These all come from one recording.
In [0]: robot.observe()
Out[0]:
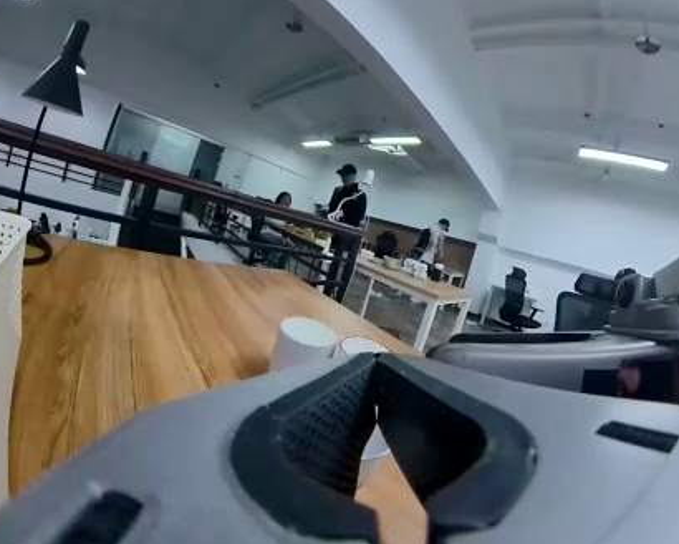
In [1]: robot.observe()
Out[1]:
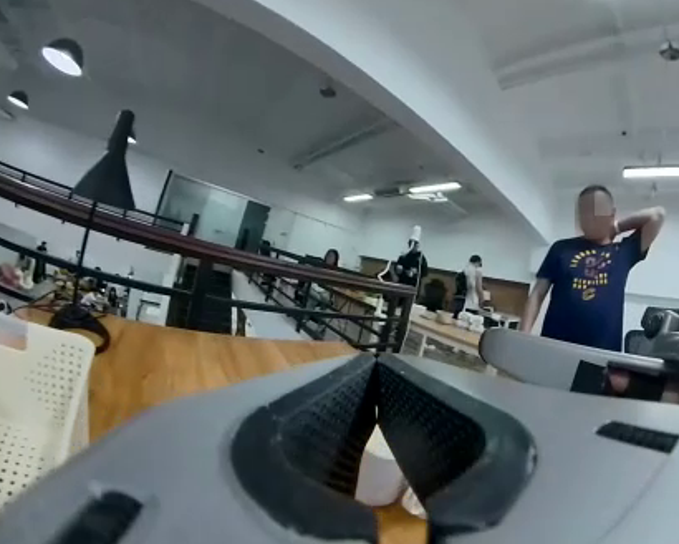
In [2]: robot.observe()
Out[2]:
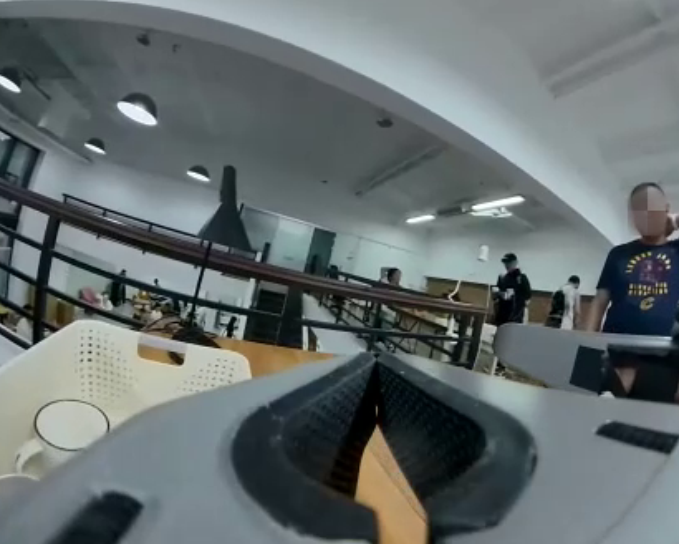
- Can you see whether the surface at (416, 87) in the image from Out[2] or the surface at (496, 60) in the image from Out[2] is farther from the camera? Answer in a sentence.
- Comparing the surface at (416, 87) in the image from Out[2] with the surface at (496, 60) in the image from Out[2], the object at greater depth is the surface at (496, 60) in the image from Out[2].
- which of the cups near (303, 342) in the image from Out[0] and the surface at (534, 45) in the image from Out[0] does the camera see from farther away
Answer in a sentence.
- Of the cups near (303, 342) in the image from Out[0] and the surface at (534, 45) in the image from Out[0], the more distant from the viewpoint is the surface at (534, 45) in the image from Out[0].
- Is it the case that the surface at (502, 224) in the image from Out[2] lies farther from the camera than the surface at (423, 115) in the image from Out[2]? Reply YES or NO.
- YES
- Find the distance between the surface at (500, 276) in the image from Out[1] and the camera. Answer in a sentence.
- Along the camera's viewing axis, the surface at (500, 276) in the image from Out[1] is 4.17 m out.
